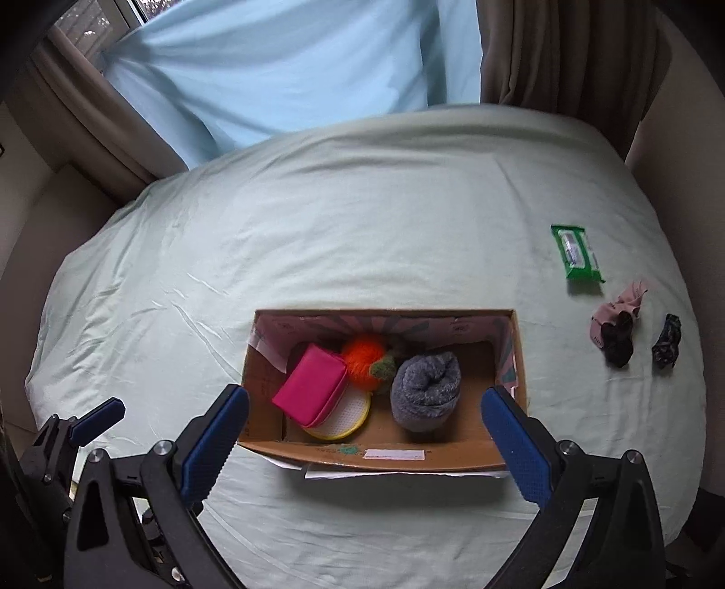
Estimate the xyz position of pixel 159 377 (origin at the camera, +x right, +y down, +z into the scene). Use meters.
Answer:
(-0.416, 0.138, 0.445)

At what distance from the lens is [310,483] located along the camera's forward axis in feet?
1.059

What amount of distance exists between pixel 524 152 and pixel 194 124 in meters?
1.112

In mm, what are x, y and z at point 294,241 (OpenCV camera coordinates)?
(-126, -125, 491)

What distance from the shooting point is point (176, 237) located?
0.608 meters

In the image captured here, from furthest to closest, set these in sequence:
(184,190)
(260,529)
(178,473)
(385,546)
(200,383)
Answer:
(184,190), (200,383), (260,529), (385,546), (178,473)

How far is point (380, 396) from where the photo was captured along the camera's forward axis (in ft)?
1.162

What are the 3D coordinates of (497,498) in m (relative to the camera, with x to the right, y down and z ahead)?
(0.170, 0.239, 0.263)

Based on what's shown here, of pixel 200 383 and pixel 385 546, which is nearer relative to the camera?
pixel 385 546

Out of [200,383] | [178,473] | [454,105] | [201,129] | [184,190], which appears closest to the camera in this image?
[178,473]

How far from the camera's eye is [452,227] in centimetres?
43.2

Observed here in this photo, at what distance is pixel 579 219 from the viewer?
1.249 ft

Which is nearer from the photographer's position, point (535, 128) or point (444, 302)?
point (444, 302)

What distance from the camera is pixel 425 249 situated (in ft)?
1.400

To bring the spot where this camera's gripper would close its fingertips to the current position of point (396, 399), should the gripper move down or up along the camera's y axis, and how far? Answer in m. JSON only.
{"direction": "down", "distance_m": 0.064}

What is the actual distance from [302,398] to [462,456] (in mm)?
195

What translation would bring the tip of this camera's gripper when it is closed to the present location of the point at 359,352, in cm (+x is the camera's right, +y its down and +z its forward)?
(-0.6, 1.4, 19.8)

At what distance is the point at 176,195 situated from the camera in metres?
0.699

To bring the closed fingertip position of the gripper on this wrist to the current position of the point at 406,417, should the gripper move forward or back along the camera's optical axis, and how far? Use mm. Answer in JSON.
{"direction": "forward", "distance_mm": 159}

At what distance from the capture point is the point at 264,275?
47.6 cm

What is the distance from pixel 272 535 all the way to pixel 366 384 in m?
0.282

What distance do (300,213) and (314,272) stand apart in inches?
5.77

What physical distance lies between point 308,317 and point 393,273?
6.28 inches

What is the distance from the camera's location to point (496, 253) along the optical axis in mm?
397

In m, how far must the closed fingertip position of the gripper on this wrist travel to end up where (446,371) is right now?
0.196

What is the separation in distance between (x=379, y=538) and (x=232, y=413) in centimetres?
32.4

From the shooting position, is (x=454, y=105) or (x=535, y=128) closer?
(x=535, y=128)
